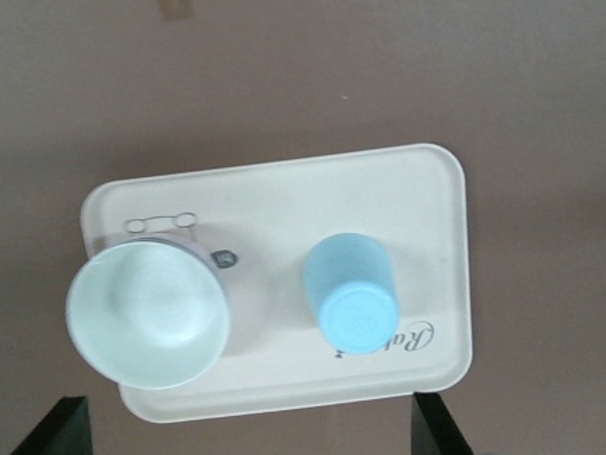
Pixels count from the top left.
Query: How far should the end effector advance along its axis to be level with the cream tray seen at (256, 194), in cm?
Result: Approximately 27.6 centimetres.
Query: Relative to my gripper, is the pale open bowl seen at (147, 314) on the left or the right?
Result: Left.
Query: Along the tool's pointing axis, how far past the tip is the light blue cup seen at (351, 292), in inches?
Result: Approximately 7.8 inches.
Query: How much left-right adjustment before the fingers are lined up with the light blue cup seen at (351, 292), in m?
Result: Right: 0.052 metres.
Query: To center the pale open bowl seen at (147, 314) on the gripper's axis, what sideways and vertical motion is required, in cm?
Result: Left: 10.5 centimetres; down: 5.6 centimetres.
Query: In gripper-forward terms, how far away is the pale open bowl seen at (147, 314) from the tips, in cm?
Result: Approximately 27.3 centimetres.
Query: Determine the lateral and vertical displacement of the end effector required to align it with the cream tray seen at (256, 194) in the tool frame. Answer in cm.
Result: Left: 1.6 centimetres; up: 4.3 centimetres.
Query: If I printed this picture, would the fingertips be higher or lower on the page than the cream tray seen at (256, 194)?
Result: Lower.
